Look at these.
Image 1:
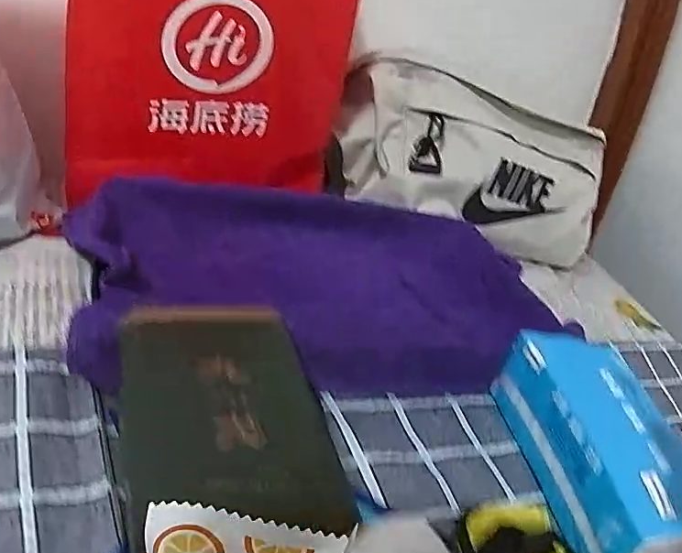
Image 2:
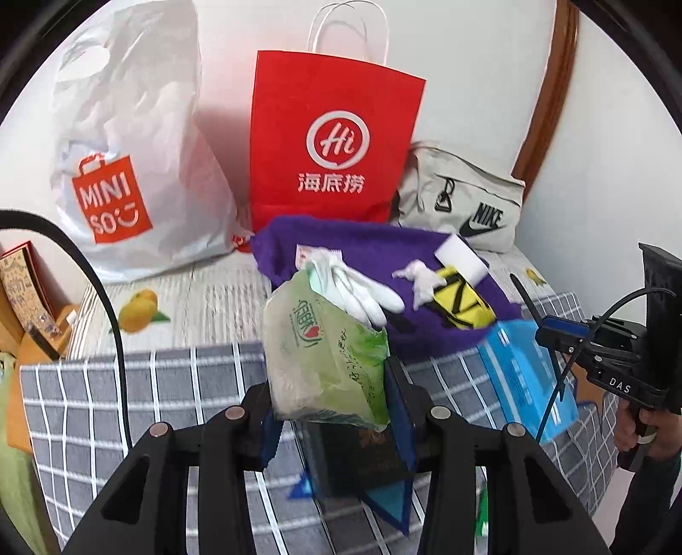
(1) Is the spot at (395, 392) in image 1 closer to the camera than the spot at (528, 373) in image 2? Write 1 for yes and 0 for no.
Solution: 0
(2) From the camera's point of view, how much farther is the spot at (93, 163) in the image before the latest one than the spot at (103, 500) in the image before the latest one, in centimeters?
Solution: 21.2 cm.
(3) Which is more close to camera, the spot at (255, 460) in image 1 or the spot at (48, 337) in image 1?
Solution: The spot at (255, 460) in image 1.
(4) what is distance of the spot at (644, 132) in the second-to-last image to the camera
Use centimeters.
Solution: 75.9 cm.
